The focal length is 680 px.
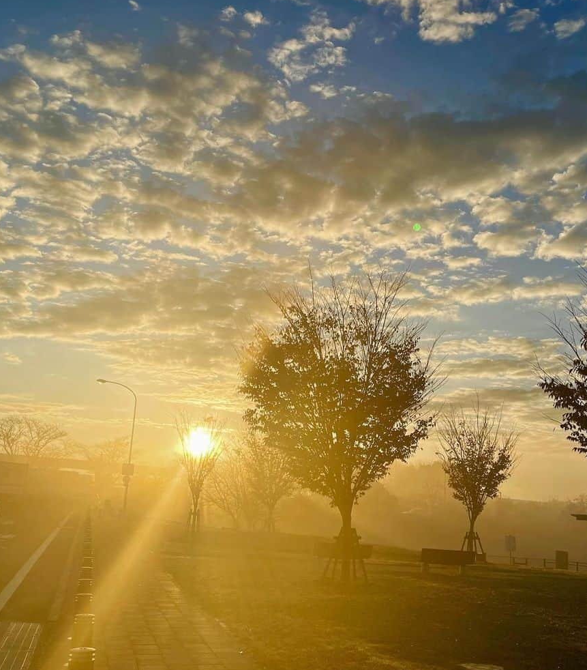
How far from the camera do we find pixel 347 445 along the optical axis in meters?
16.5

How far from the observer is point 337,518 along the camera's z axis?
77.9 m

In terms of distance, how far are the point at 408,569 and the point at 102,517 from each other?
32.3 m

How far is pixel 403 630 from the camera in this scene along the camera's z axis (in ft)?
34.9

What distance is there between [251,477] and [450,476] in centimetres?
1885

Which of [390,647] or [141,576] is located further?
[141,576]

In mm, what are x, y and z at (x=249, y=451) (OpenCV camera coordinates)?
(-3131, 8278, 47716)

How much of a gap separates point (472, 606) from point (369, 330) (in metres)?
6.98

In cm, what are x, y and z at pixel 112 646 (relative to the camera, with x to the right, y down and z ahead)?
(-233, 401, 862)

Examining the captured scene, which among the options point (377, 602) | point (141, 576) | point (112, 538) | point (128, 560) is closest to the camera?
point (377, 602)

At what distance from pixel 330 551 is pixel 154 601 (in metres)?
6.82

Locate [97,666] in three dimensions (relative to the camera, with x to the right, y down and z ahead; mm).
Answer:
(-2188, 3716, 7495)

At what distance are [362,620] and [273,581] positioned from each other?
5.47 m

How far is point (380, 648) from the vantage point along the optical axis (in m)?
9.23

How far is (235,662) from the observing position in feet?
26.5

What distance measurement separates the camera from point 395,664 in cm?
821

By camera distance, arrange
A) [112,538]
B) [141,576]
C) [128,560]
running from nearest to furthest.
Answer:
[141,576] < [128,560] < [112,538]

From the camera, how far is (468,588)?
1629cm

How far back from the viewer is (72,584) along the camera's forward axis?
1467cm

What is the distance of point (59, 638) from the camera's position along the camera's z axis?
916 cm

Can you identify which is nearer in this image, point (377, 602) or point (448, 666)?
point (448, 666)

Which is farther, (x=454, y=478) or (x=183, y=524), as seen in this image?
(x=183, y=524)

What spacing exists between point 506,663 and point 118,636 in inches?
206
